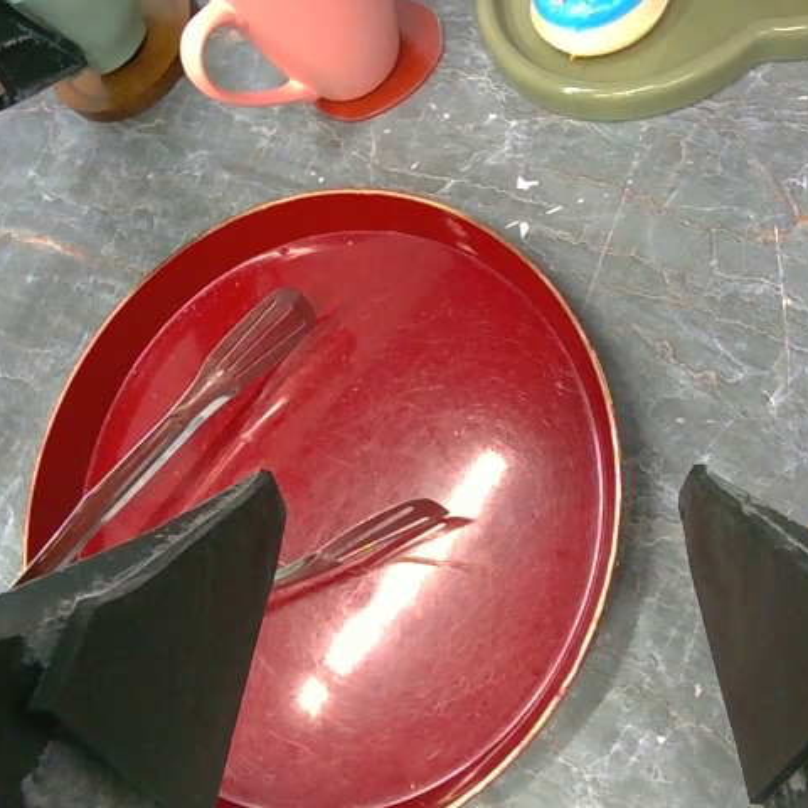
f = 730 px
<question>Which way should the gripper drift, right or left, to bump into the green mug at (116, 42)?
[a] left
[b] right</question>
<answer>[a]</answer>
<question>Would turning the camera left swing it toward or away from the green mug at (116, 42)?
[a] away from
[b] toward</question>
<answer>[b]</answer>
